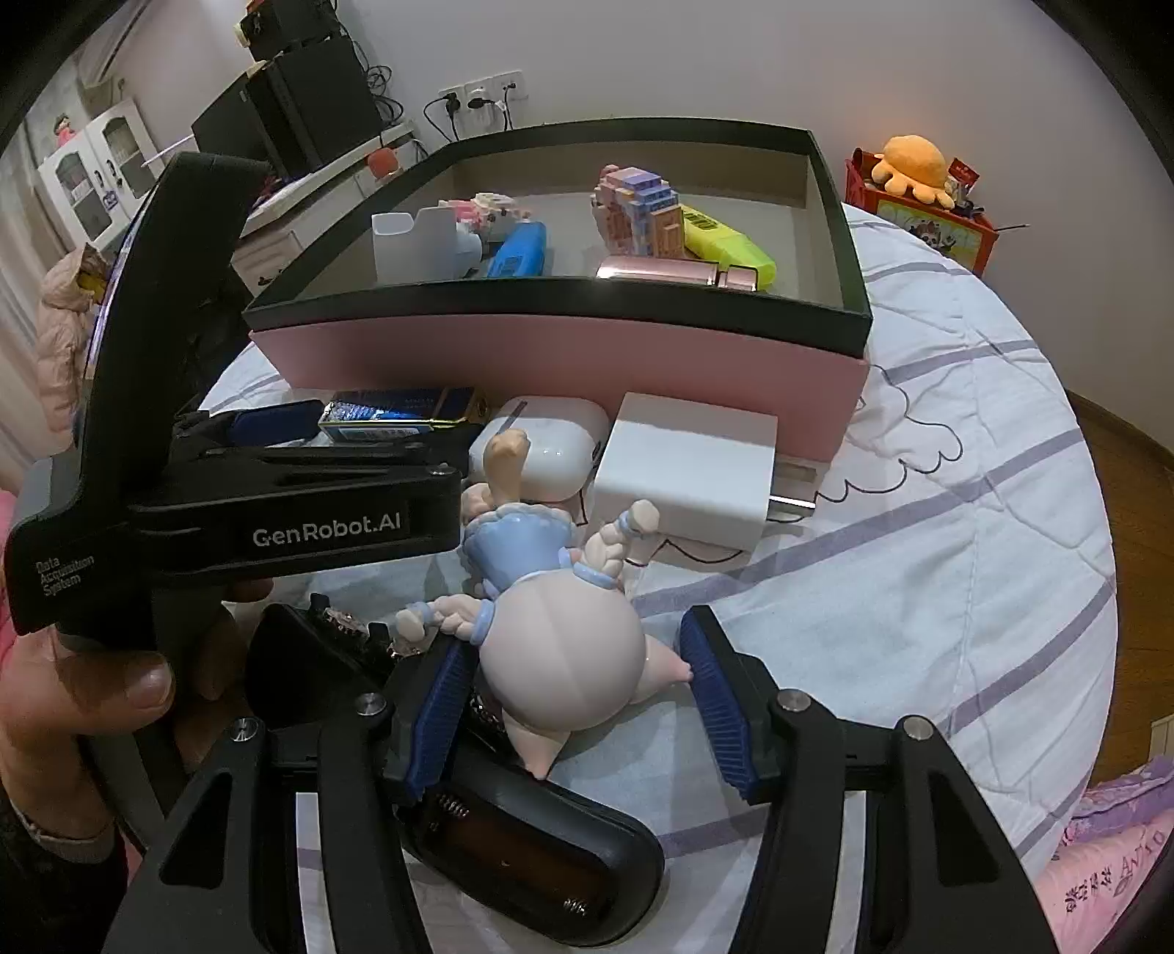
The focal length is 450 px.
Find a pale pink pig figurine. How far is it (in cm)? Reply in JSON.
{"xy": [569, 654], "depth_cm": 9.0}
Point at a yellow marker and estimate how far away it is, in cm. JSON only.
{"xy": [711, 240], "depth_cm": 18.3}
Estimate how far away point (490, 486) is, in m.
0.124
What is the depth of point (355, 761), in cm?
5.8
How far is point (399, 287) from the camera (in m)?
0.138
